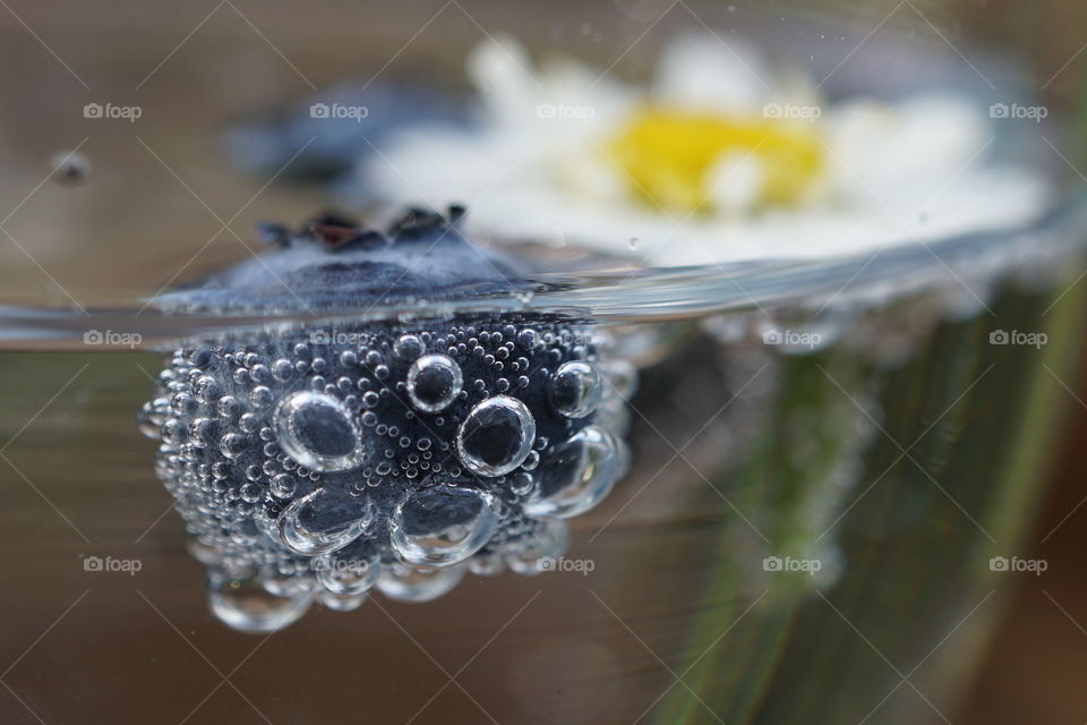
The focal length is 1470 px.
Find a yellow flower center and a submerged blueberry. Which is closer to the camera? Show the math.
Yellow flower center: pixel (707, 143), depth ≈ 7.1 cm
Submerged blueberry: pixel (382, 426), depth ≈ 4.6 cm
Compare the depths: 4.6 < 7.1
Closer: submerged blueberry
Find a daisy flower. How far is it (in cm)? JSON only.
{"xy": [705, 160], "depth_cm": 7.0}
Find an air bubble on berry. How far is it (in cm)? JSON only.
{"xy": [443, 525], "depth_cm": 4.6}
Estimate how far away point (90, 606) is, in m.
0.048
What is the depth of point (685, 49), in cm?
9.1
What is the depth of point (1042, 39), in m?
0.073
